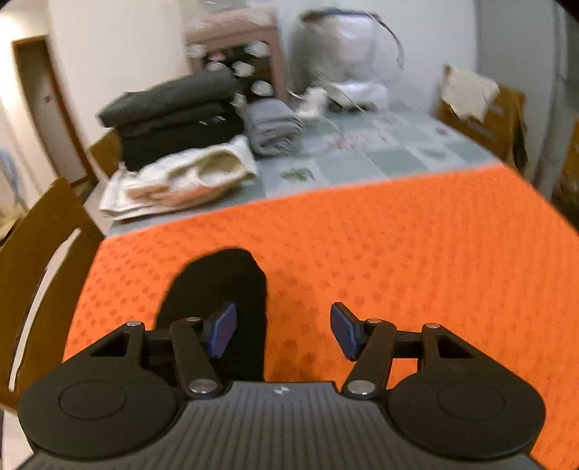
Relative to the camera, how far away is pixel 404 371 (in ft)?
0.636

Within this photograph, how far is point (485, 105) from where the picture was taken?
738 millimetres

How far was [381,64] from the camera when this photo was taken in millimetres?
620

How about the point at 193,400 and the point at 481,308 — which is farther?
the point at 481,308

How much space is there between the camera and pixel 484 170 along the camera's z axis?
0.401m

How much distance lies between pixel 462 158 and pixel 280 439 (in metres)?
0.575

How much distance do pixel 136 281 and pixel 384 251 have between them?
0.313 metres

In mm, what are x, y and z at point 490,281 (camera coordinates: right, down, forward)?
(238, 44, 240)

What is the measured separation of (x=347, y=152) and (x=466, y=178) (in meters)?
0.235

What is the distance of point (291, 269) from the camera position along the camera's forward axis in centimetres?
29.8

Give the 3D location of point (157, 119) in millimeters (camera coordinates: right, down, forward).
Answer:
(-217, -212, 389)

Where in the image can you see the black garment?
[217,289]

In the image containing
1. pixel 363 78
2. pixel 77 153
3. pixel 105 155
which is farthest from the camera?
pixel 77 153

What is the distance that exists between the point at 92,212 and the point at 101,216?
243mm

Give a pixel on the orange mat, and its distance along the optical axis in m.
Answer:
[398, 253], 0.293 m

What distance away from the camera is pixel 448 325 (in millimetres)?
218

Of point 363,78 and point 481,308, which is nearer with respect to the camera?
point 481,308

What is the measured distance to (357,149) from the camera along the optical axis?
0.497 metres

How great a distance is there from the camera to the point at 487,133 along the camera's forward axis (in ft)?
2.532
